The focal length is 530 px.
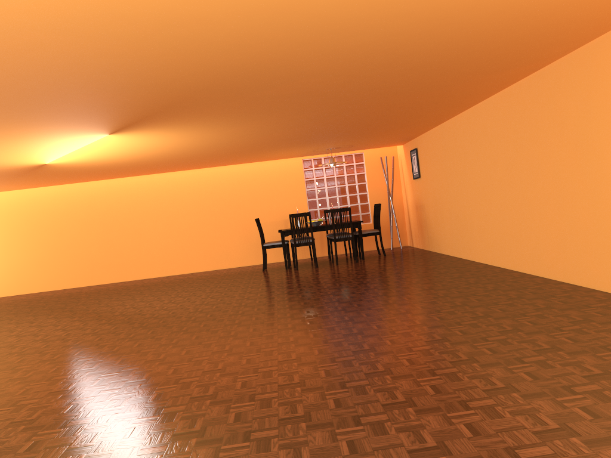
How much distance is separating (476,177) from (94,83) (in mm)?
4135

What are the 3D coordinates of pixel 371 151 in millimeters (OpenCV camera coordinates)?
(1146, -1343, 9199)

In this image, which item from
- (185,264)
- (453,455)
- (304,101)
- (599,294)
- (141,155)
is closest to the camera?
(453,455)

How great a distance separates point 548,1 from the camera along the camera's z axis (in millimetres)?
2653

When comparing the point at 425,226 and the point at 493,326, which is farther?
the point at 425,226

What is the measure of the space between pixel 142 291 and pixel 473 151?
4605mm

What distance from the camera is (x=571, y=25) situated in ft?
10.3

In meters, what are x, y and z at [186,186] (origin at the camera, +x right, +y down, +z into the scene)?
(-2.03, -0.73, 9.04)

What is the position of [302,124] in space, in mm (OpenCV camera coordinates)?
(-34, -1084, 5507)

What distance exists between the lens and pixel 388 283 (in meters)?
5.29

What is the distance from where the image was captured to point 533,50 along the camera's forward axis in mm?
3608

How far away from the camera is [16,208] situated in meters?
8.89

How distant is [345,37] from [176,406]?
6.72ft

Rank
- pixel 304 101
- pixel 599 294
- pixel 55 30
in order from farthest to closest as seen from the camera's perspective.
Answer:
pixel 304 101, pixel 599 294, pixel 55 30

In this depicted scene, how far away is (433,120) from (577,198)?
8.79 feet

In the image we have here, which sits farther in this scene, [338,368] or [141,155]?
[141,155]

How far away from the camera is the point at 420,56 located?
3.39m

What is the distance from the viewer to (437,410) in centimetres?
202

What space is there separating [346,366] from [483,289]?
208cm

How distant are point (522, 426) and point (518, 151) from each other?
347 cm

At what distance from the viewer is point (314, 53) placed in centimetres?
305

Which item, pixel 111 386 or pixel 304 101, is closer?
pixel 111 386

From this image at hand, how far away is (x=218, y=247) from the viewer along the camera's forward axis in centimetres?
910
